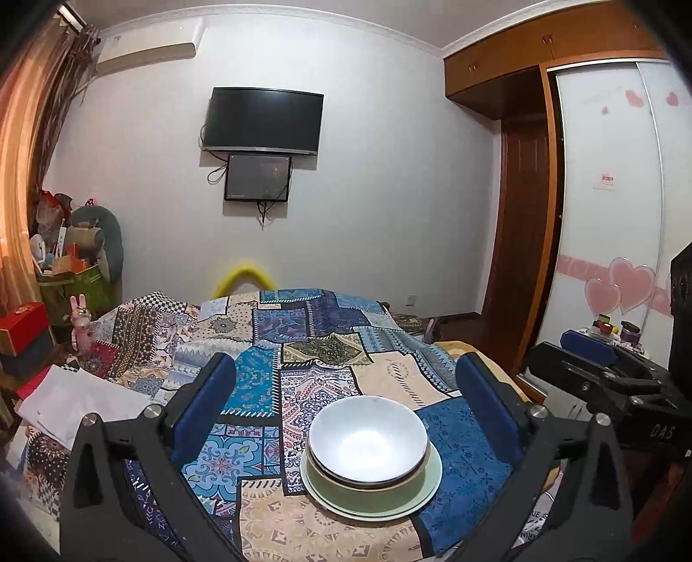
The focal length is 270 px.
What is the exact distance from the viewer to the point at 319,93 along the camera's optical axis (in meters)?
1.484

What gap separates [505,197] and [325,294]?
2.028 meters

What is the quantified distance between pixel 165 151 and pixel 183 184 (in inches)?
10.79

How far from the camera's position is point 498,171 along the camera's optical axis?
2.106 metres

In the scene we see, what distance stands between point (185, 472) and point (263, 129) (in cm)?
166.5

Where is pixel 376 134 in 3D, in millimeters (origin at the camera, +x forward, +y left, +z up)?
(1700, -214, 1039)

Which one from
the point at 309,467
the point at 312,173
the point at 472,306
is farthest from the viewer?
the point at 472,306

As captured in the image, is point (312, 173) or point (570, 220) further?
point (312, 173)

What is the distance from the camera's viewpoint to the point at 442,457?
32.1 centimetres

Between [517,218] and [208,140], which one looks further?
[517,218]

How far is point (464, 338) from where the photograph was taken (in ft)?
6.991

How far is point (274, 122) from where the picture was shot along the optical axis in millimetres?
1389

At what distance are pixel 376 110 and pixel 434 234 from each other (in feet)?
3.591

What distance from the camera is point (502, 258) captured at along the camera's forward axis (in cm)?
213.9

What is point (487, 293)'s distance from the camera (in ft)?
7.680

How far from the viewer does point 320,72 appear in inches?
56.56

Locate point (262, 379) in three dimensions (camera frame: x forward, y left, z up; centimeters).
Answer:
(53.4, 18.4, -22.1)
